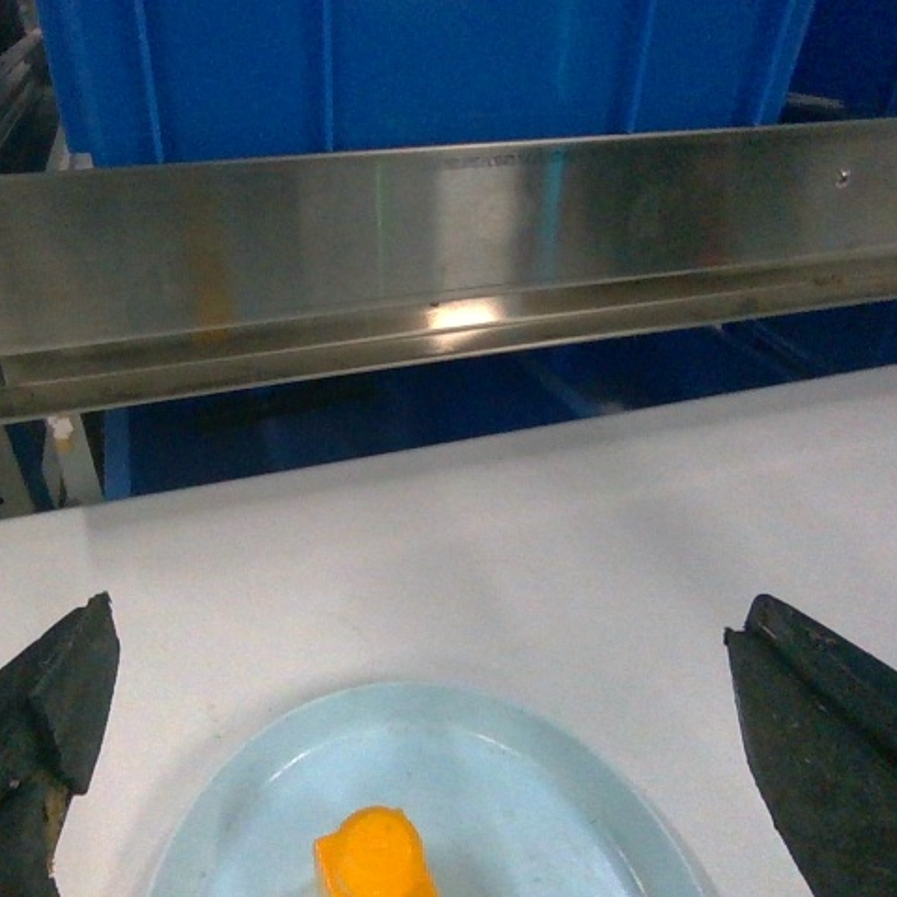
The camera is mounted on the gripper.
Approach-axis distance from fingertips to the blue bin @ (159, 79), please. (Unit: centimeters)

23.8 cm

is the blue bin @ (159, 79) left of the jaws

yes

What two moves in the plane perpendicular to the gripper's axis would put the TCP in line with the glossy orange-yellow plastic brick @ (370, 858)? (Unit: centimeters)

left: 0.4 cm, then down: 13.5 cm

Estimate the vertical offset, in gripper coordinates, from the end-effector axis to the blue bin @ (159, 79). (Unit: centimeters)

up: 5.3 cm

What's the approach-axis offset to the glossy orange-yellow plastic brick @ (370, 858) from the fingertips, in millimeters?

51 mm

